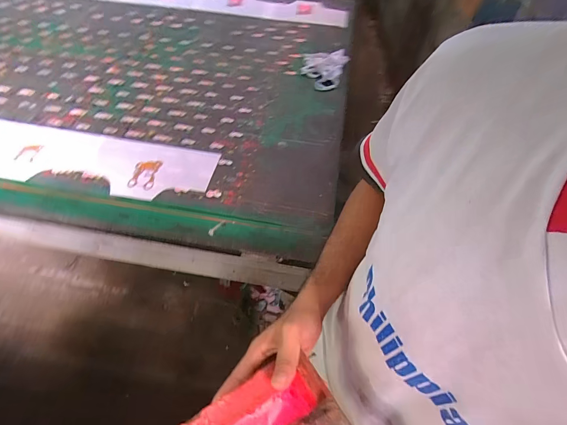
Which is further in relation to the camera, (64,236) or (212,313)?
(212,313)

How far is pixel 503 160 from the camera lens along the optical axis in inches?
7.41

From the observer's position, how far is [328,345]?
50.8 cm

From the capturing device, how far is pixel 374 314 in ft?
0.955

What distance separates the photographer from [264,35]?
1.167 meters

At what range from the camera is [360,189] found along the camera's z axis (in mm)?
458

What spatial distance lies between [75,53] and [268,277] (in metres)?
1.058

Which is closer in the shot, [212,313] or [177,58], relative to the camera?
[177,58]

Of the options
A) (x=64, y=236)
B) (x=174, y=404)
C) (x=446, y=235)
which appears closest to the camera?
(x=446, y=235)

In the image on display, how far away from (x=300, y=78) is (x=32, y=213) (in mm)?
810

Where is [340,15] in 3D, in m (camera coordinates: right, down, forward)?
(0.238, -0.828, 1.318)

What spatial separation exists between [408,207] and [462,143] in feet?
0.196

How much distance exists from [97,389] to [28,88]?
4.104ft

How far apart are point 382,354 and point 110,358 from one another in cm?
156.5

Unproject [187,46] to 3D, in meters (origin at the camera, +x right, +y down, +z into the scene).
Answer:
(-0.340, -0.587, 1.109)

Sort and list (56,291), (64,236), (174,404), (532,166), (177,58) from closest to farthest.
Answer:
(532,166), (64,236), (177,58), (174,404), (56,291)

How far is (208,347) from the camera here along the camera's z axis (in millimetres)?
1605

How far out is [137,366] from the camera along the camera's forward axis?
1483mm

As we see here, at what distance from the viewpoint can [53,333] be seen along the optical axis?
4.697 ft

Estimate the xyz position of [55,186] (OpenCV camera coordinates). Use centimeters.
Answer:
(-53.8, -6.1, 74.1)

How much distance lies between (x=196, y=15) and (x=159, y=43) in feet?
0.724

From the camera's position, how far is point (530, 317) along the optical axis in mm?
178

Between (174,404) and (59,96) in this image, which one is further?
(174,404)
